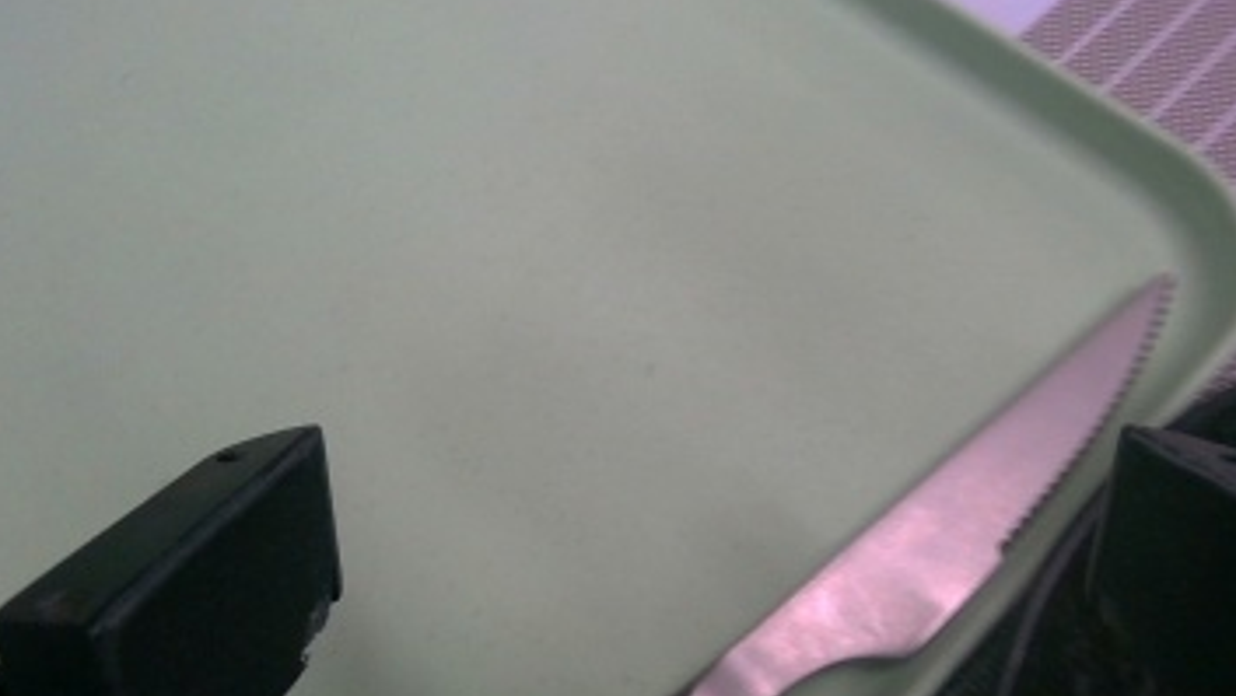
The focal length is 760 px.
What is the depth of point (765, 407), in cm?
15.9
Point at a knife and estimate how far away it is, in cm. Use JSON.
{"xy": [880, 599], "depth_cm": 14.1}
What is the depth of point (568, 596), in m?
0.148
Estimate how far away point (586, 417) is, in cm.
16.1
